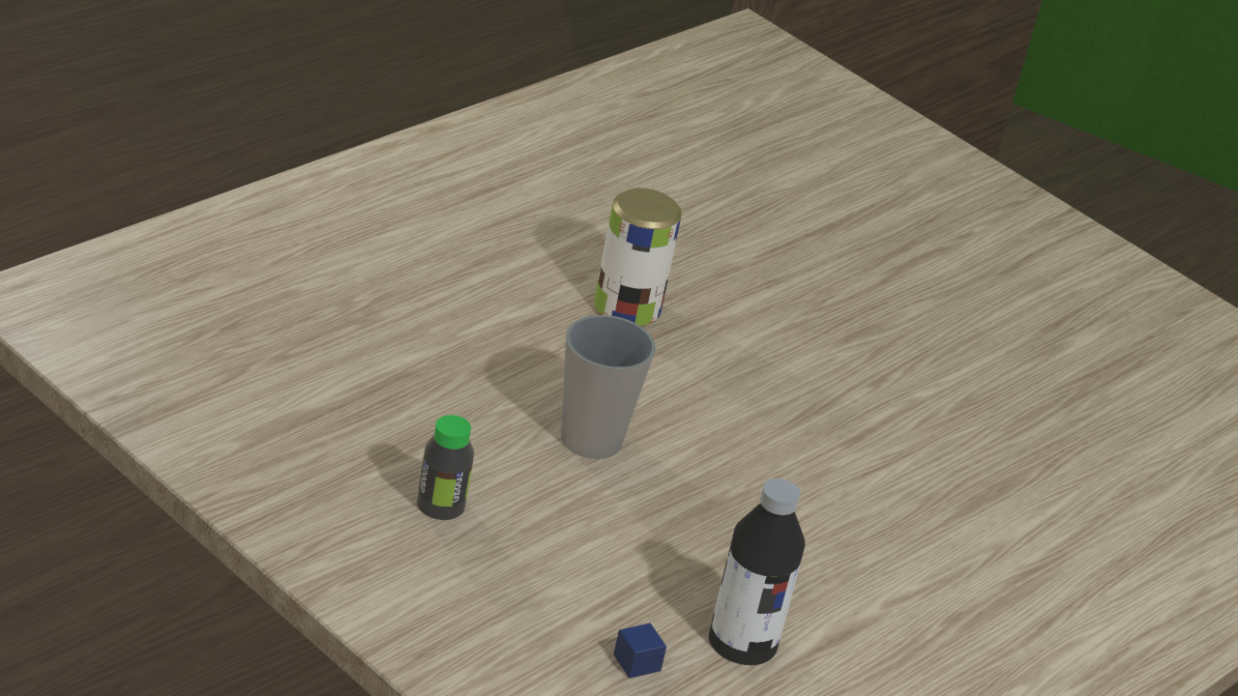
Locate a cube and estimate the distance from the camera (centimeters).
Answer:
[639, 650], 208.7 centimeters

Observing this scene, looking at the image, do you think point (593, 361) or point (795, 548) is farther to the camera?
point (593, 361)

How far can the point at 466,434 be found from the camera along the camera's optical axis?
2.184m

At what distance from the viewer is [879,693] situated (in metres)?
2.136

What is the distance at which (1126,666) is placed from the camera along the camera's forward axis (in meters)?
2.214

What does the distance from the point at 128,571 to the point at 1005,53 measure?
1671mm

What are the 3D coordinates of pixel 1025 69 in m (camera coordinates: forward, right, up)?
(4.802, 0.750, 0.515)

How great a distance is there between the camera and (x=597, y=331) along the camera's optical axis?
231.9 centimetres

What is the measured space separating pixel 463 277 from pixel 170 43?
215.2cm

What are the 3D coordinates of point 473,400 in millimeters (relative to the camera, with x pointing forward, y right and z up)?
(2366, -132, -48)

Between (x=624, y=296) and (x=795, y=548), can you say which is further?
(x=624, y=296)

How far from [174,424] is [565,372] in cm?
34.4

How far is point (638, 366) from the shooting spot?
2.262 meters

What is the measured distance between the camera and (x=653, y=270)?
246.0 cm

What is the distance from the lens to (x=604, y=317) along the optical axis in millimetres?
2313

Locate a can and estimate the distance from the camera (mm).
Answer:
[637, 255], 2446 mm

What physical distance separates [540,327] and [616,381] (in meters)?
0.230

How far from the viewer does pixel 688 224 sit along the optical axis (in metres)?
2.664

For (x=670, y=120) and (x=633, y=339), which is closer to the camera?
(x=633, y=339)
